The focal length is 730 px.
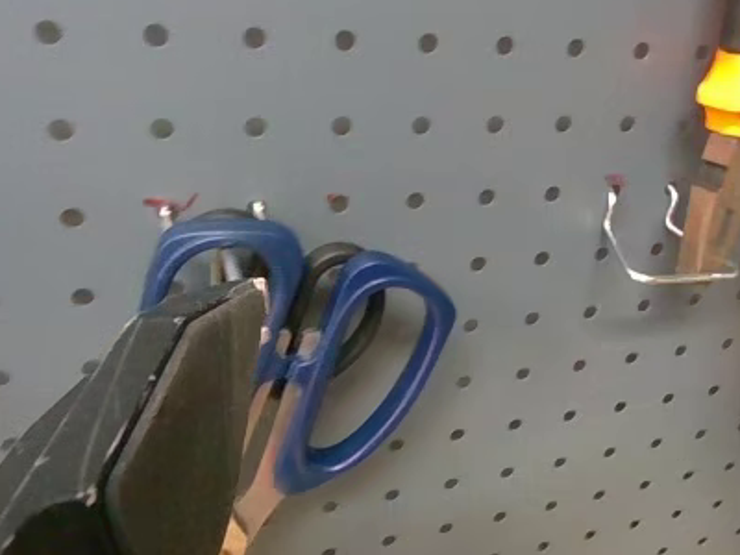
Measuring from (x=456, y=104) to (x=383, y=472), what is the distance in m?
0.140

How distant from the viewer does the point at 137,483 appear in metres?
0.070

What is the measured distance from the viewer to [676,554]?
1.178 ft

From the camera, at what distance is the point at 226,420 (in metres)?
0.094

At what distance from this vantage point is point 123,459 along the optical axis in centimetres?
6.9

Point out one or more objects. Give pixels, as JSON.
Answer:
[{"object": "wire hook", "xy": [655, 278]}]

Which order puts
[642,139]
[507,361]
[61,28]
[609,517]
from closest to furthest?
[61,28]
[642,139]
[507,361]
[609,517]

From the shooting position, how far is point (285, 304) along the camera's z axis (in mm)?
193

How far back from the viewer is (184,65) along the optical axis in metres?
0.192

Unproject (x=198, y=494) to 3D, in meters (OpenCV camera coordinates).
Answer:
(-0.019, 0.024, 0.084)

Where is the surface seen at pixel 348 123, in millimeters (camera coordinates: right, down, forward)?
(-6, -45, 211)

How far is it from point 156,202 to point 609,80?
0.143 metres

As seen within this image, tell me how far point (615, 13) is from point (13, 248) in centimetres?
18.6

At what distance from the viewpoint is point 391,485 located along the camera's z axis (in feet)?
0.928

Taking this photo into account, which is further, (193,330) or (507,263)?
(507,263)

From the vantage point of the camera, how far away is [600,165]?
241 millimetres

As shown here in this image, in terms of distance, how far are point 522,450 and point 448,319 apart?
11.3cm
